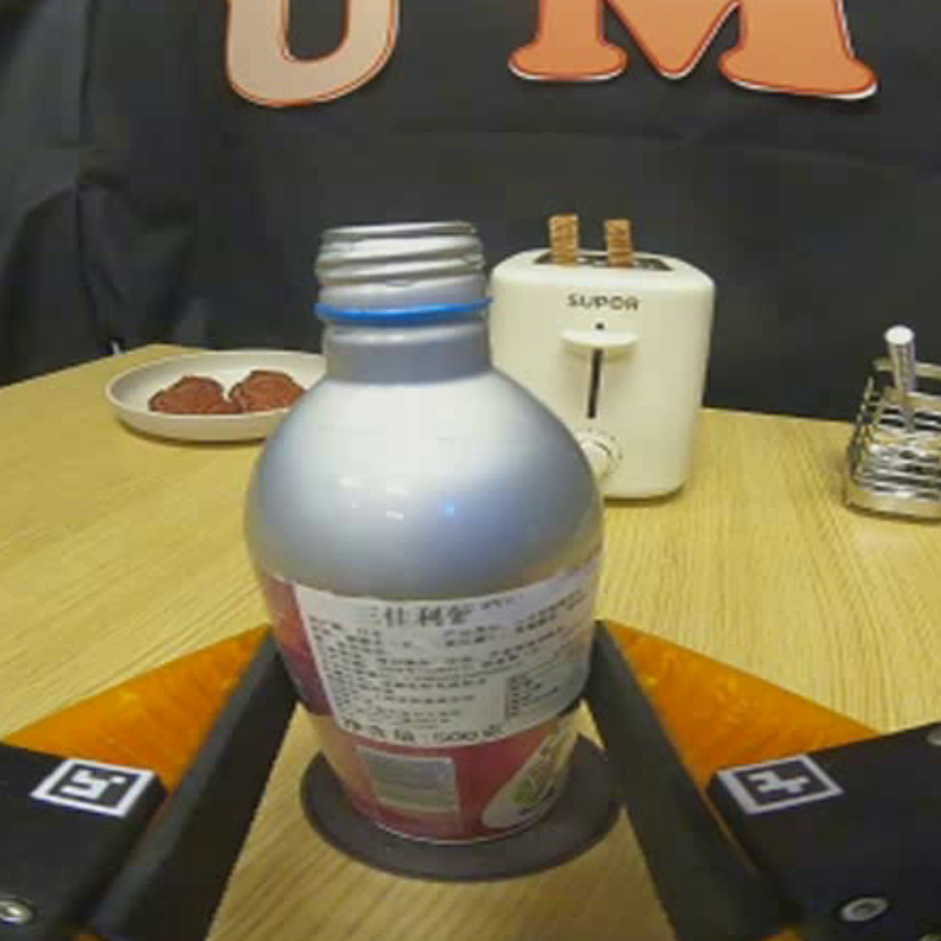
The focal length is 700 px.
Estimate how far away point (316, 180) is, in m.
0.81
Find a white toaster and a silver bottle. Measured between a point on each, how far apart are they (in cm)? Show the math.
White toaster: at (598, 325), depth ≈ 37.2 cm
Silver bottle: at (427, 502), depth ≈ 10.0 cm
Offset in the image plane ≈ 11.4 cm
Depth offset = 37.2 - 10.0 = 27.2 cm
Distance = √(offset in the image plane² + depth offset²) = √(11.4² + 27.2²) = 29.5 cm
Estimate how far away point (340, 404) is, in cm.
11.0
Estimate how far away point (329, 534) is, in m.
0.10
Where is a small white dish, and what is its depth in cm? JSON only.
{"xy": [227, 363], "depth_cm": 72.1}
